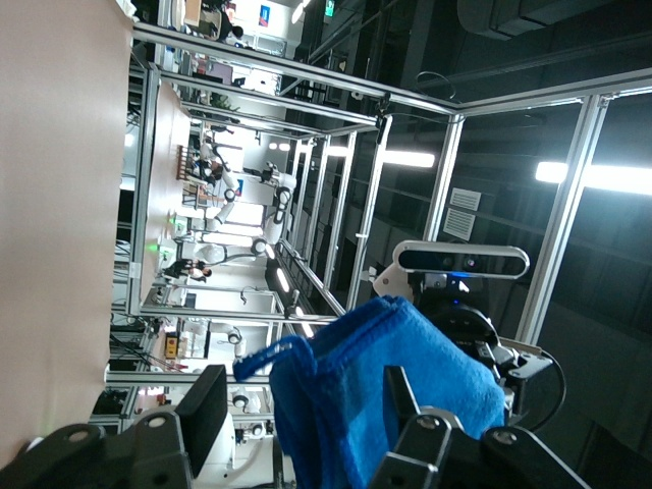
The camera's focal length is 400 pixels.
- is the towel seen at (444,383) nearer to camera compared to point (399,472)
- No
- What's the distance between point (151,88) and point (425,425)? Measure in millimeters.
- 1883 millimeters
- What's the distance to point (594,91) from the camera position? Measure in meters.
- 0.895 meters
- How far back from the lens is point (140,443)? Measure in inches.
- 4.1 inches
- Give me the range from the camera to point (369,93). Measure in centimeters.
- 132.8 centimeters
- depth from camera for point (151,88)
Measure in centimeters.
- 166.1 centimeters
